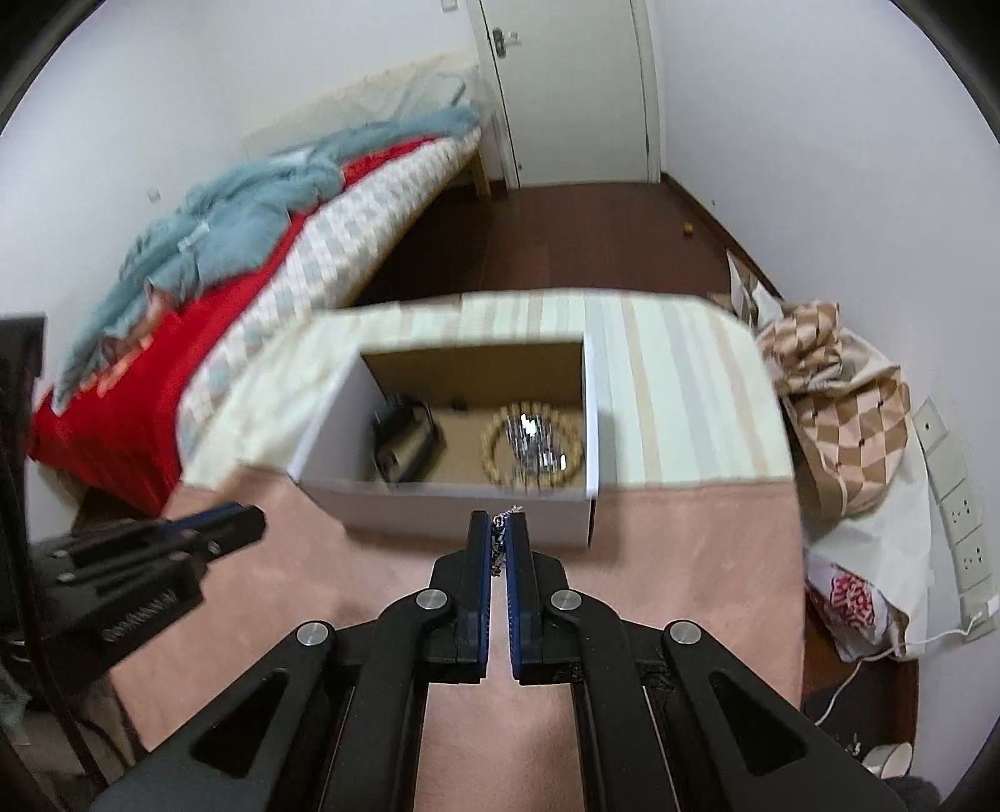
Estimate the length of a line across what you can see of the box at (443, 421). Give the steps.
Actual size ≈ 13.3 cm
Edges: (443, 347), (443, 538)
Size in pixels = 538 - 347 = 191 px
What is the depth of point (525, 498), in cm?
18.3
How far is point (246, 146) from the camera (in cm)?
159.3
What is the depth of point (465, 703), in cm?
17.7
